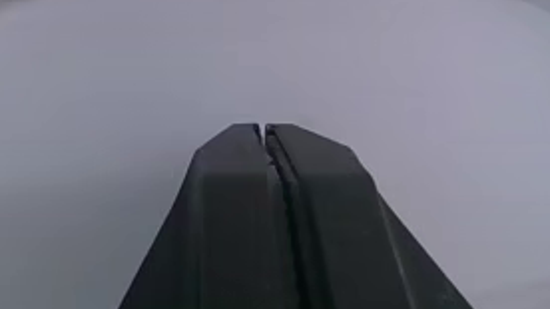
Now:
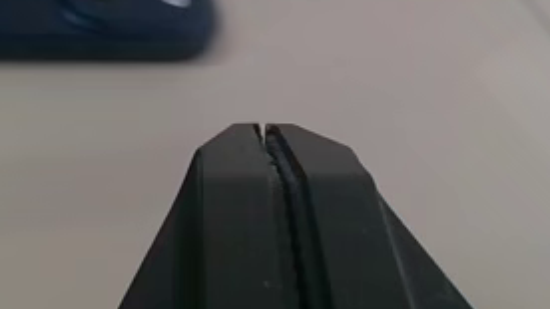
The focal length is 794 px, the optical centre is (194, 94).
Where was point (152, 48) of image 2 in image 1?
out of view
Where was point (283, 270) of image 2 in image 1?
on the gripper
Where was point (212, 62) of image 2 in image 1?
out of view
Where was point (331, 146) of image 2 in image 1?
on the gripper
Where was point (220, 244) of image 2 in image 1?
on the gripper
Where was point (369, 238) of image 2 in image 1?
on the gripper
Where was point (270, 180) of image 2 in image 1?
on the gripper
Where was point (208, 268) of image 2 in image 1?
on the gripper
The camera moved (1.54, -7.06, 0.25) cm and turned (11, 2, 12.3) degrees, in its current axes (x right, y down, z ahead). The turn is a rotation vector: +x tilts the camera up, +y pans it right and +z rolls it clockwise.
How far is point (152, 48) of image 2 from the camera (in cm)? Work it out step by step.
In image 1: out of view, so can't triangulate
Estimated depth ≈ 21.1 cm
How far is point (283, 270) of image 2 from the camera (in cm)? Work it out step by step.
In image 1: it moves with the camera, so can't triangulate
Estimated depth ≈ 6.8 cm
